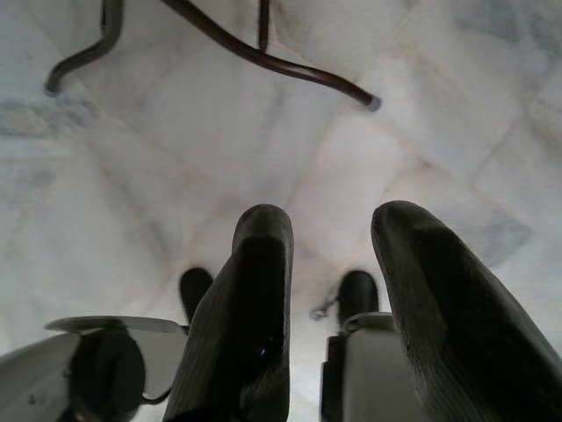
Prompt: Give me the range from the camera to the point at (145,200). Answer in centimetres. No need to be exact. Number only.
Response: 68

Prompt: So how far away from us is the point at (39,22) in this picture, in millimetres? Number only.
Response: 742

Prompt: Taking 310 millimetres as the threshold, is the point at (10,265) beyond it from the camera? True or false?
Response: True

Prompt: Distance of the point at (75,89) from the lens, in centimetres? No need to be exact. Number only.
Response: 71

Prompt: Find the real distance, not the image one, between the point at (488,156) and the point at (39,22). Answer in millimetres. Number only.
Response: 933

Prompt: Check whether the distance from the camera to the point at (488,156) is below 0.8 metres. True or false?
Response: True

